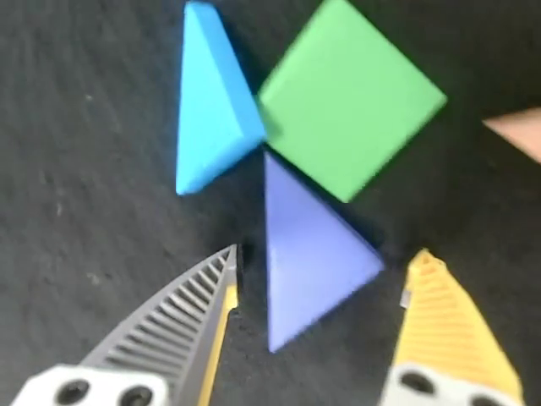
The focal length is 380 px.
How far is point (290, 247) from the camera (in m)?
0.11
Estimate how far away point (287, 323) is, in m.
0.12
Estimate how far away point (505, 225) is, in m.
0.12
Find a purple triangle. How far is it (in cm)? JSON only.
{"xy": [308, 263], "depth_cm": 11.2}
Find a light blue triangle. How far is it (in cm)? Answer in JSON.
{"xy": [207, 111], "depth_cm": 9.1}
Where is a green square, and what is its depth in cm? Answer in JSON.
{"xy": [351, 96], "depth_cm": 9.3}
